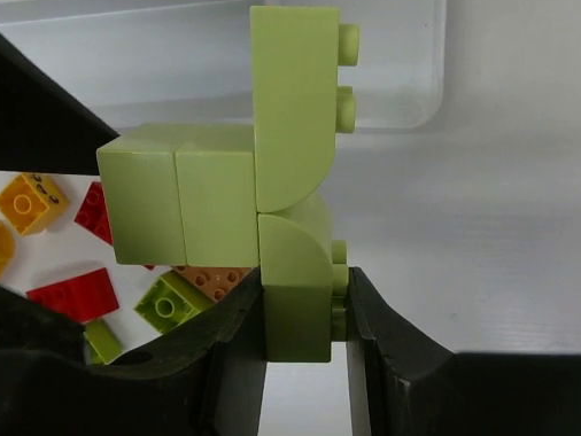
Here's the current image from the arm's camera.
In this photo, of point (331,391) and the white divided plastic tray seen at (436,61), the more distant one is point (331,391).
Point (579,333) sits 268 mm from the camera.
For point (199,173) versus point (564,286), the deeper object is point (564,286).
